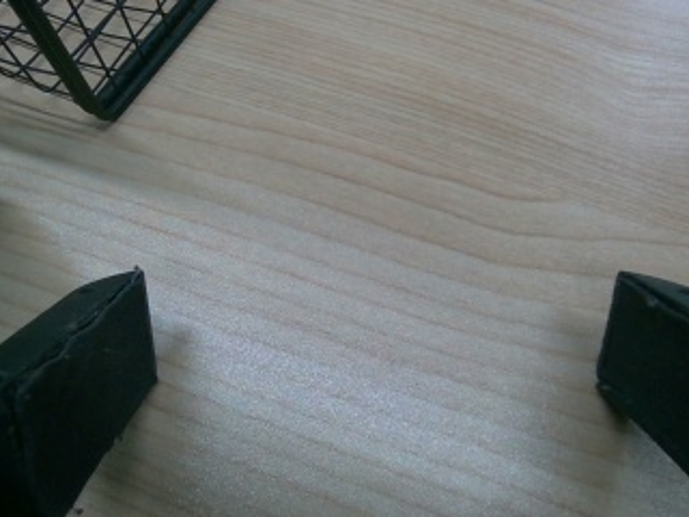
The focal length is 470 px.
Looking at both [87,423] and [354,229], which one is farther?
[354,229]

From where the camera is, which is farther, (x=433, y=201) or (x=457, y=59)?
(x=457, y=59)

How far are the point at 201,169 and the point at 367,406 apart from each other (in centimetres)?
7.2

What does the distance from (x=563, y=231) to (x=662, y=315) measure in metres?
0.044

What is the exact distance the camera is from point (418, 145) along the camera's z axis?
12.4cm

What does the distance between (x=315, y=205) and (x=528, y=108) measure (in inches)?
2.62

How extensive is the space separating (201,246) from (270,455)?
0.049 metres

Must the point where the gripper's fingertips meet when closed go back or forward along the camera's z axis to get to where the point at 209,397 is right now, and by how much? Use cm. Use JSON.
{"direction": "back", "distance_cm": 1.8}

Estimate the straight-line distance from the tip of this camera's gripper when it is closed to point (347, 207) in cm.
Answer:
2.0

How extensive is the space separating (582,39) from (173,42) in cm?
12.4

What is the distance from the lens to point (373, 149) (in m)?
0.123

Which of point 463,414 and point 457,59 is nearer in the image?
point 463,414

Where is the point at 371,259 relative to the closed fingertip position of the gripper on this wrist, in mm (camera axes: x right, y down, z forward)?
(0, -6, -4)

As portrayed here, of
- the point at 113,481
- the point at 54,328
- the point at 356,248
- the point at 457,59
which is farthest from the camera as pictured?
the point at 457,59

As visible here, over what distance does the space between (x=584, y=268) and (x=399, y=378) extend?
5.1 cm

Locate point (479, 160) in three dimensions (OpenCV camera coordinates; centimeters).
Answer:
(3.5, -2.5, 12.2)

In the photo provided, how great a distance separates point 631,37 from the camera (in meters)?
0.144

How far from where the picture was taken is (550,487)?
88 millimetres

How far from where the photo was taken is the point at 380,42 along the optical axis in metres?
0.142

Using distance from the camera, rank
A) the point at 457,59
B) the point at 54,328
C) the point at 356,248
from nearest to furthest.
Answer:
the point at 54,328 → the point at 356,248 → the point at 457,59

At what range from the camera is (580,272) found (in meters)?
0.108

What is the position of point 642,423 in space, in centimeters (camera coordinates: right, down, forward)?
(4.9, 2.7, 7.7)

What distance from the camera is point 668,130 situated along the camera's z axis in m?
0.127

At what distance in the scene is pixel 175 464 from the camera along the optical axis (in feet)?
0.291

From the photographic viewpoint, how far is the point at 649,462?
9.0 centimetres

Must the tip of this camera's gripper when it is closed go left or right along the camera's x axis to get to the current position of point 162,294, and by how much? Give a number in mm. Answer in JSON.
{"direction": "left", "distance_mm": 47}

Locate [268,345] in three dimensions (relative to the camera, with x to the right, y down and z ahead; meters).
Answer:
(-0.016, 0.019, 0.099)
